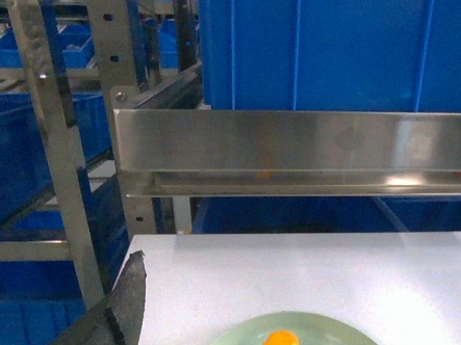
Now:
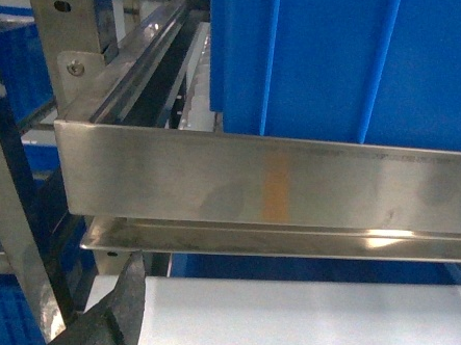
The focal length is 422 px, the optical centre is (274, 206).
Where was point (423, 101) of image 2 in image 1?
[329, 82]
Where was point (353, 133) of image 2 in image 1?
[289, 105]
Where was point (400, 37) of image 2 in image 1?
[307, 45]
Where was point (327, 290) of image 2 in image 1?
[299, 237]
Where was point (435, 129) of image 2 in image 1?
[341, 99]
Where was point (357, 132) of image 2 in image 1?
[291, 104]
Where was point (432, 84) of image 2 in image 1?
[332, 71]
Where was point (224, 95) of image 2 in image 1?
[211, 89]
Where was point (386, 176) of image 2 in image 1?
[314, 130]
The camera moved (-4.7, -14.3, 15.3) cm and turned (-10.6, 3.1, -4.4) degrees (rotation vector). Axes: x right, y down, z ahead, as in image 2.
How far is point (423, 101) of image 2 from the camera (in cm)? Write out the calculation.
In image 1: (329, 82)
Lens distortion: small
With the camera's turn undone = (329, 82) rotated by (10.6, -3.1, 4.4) degrees = (322, -3)
Parallax in y = -3 - 101 = -104 px
Pixels from centre = -3 - 206 = -209 px
Depth = (focal length * move down - pixels from centre * move ahead) / parallax = (422 * (-14.3) - (-209) * 15.3) / (-104) = (-6034.6 - (-3197.7)) / (-104) = -2836.9 / (-104) = 27.3 cm
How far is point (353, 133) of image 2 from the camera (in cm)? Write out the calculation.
In image 1: (289, 105)
Lens distortion: small
With the camera's turn undone = (289, 105) rotated by (10.6, -3.1, 4.4) degrees = (278, 18)
Parallax in y = 18 - 133 = -115 px
Pixels from centre = 18 - 206 = -188 px
Depth = (focal length * move down - pixels from centre * move ahead) / parallax = (422 * (-14.3) - (-188) * 15.3) / (-115) = (-6034.6 - (-2876.4)) / (-115) = -3158.2 / (-115) = 27.5 cm
